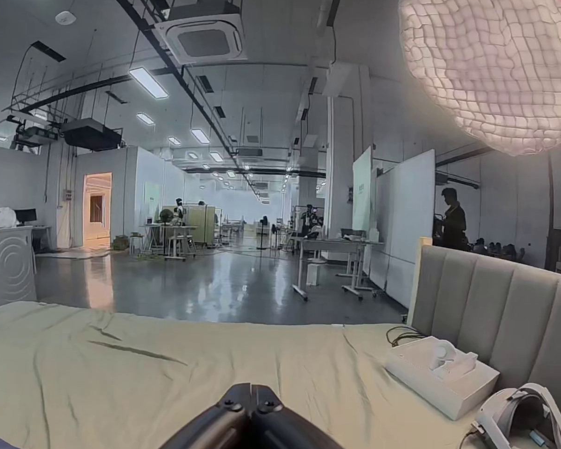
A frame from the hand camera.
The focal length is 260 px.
Input: Give me the direct distance from the spot at (57, 318) to the spot at (55, 421). [m] Return JSON.
Output: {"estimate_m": 0.68}
Input: Which one is closer to the lens, the spot at (57, 318) or the spot at (253, 146), in this image? Return JSON.
Output: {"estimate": "spot at (57, 318)"}
Input: Give me the range from the camera to the spot at (55, 421). [m] Return JSON.
Output: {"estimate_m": 0.28}
Input: What is the depth value of the spot at (229, 142)? [m] Return JSON.
Output: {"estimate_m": 8.19}
Input: Please report how much more distance separates the camera from the spot at (153, 196) than from the spot at (341, 311). [m] Return JSON.
Output: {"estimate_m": 4.44}
Input: What's the camera depth reading for the spot at (420, 305)? [m] Return JSON.
Output: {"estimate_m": 0.98}
Input: Estimate the true distance between the spot at (420, 305) and the spot at (229, 142). [m] Return JSON.
Output: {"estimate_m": 8.08}
Input: Estimate the distance that separates the spot at (341, 311) and the spot at (153, 196). [m] Return JSON.
Output: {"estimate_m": 6.51}
